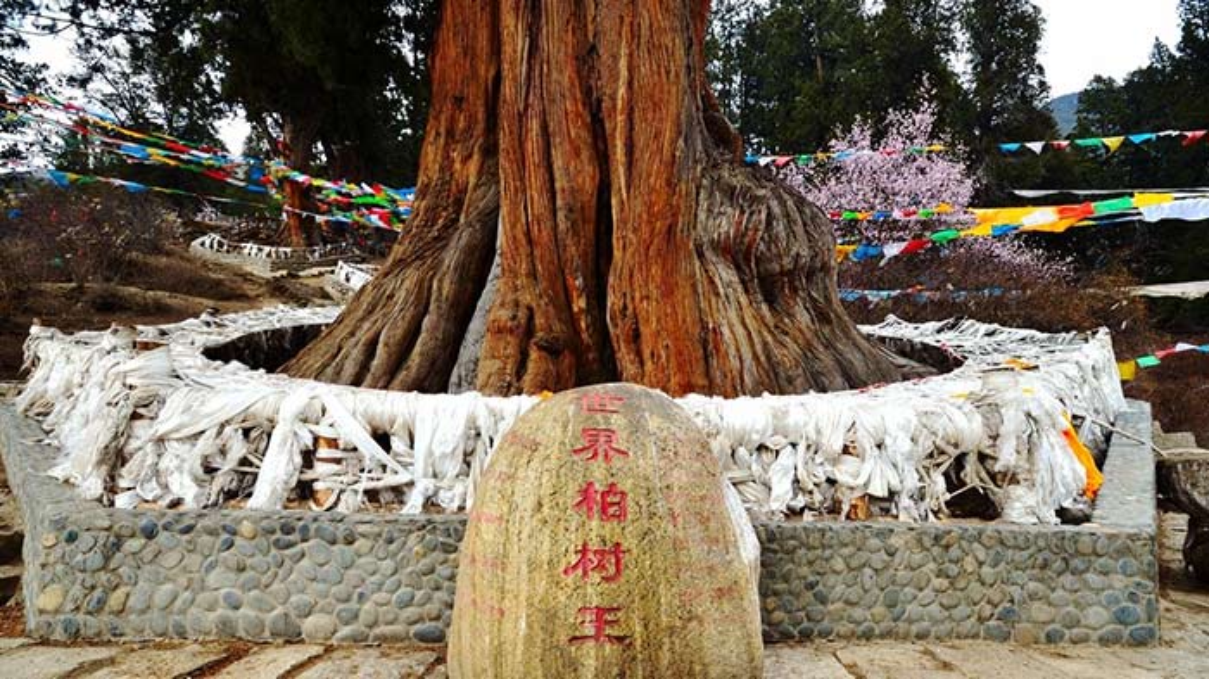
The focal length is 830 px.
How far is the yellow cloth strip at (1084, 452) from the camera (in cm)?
335.9
